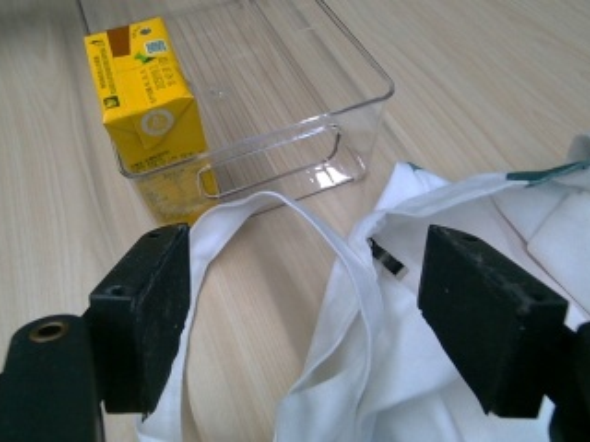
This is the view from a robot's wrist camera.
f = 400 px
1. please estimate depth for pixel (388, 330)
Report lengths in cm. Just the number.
21.4
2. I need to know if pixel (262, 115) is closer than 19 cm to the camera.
No.
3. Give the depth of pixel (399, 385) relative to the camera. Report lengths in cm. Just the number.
18.2
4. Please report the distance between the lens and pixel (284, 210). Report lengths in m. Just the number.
0.275
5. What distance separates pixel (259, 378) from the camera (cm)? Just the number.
22.0
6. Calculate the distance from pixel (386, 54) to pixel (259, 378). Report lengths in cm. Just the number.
29.4
